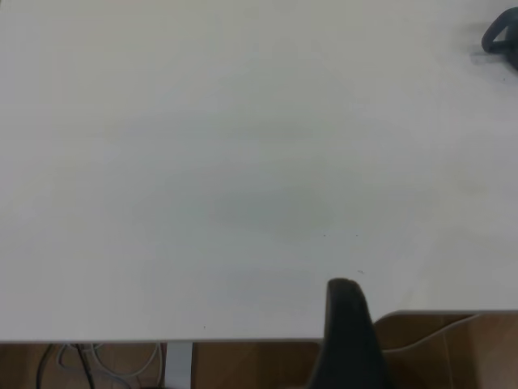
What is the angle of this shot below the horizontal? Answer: 66 deg.
